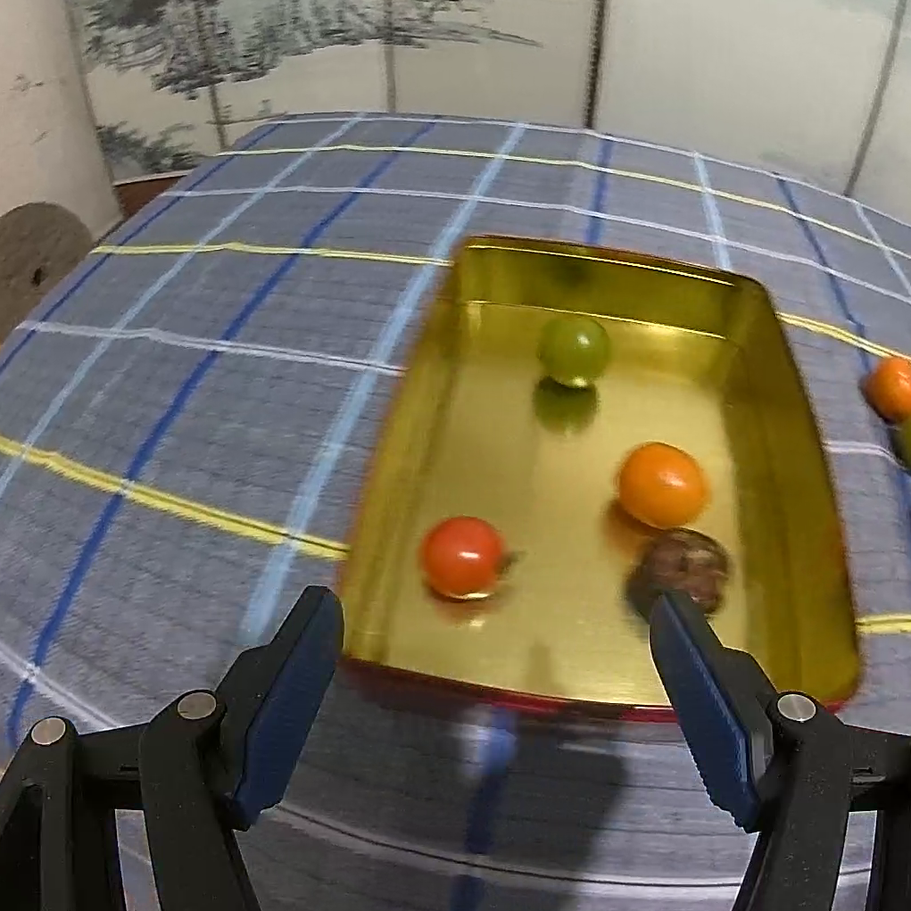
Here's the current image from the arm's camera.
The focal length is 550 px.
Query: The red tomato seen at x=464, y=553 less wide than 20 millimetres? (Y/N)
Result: N
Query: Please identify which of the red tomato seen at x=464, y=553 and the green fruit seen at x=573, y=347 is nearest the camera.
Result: the red tomato
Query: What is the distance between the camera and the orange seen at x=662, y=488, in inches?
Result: 8.3 inches
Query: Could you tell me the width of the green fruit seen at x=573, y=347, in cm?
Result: 3.5 centimetres
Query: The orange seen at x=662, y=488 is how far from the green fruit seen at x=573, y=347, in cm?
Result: 8.7 centimetres
